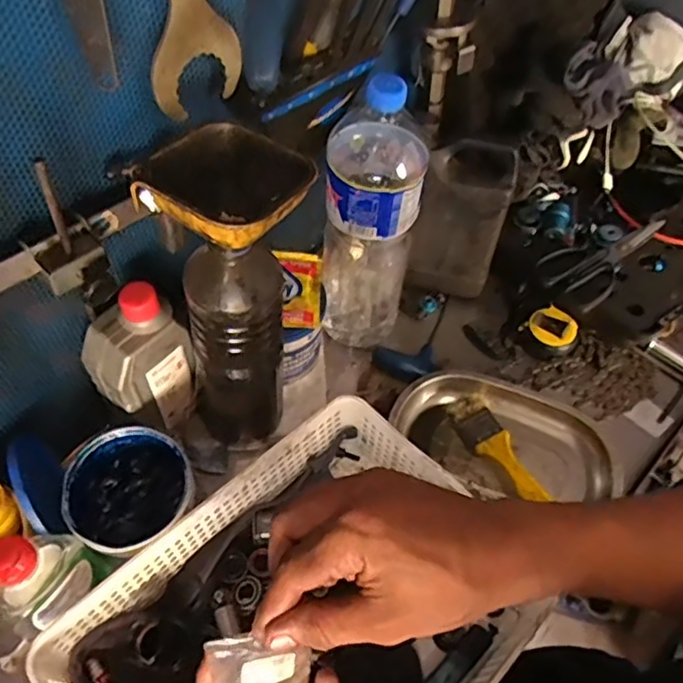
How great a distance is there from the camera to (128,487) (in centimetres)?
55.1

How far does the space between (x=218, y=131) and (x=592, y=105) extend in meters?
0.478

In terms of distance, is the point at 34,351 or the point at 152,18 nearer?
the point at 152,18

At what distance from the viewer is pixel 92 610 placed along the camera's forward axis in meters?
0.469

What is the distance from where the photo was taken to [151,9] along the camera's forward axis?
0.402 metres

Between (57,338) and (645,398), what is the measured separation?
23.60 inches

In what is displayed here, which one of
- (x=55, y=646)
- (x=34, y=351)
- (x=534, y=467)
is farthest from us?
(x=534, y=467)

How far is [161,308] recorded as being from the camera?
51.4 centimetres

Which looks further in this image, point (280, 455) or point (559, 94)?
point (559, 94)

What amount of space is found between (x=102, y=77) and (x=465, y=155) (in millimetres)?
390

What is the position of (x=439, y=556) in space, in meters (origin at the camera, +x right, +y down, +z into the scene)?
(0.046, 0.102, 0.290)

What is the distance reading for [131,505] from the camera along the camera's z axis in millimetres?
548

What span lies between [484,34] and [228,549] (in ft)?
1.878

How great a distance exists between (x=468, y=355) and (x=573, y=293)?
13.3cm

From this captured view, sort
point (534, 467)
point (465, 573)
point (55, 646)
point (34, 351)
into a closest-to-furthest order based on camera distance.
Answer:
point (465, 573) → point (55, 646) → point (34, 351) → point (534, 467)

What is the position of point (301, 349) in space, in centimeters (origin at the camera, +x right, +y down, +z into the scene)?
(-4.1, 0.8, 61.8)

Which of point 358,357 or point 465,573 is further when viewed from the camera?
point 358,357

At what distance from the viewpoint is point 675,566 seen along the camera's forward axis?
1.106 ft

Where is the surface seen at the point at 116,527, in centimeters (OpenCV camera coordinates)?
(-19.6, 16.2, 53.3)

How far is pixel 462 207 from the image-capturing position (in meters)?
0.656

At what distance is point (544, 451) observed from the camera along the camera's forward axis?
24.46 inches

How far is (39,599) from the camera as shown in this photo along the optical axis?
44.6 cm

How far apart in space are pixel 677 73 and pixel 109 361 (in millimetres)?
807
